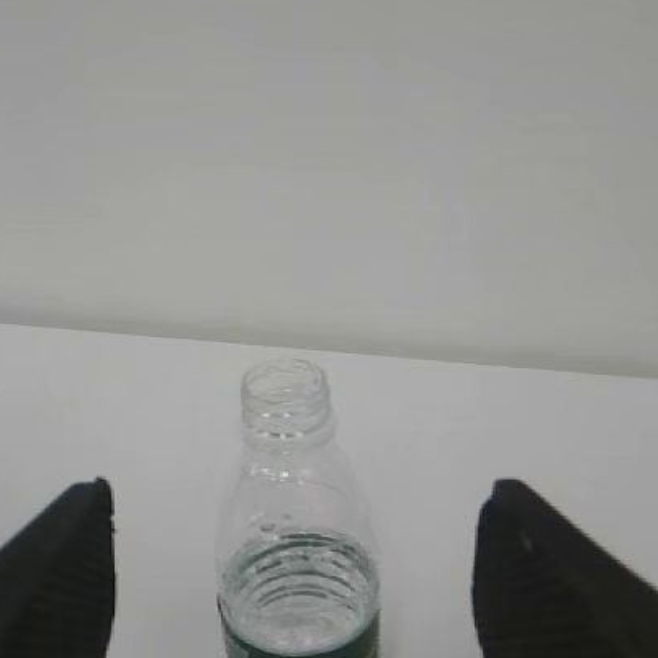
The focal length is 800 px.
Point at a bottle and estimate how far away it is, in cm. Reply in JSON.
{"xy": [298, 576], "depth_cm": 27.7}
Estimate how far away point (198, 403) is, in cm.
54.3
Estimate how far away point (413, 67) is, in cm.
45.9
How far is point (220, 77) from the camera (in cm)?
48.9
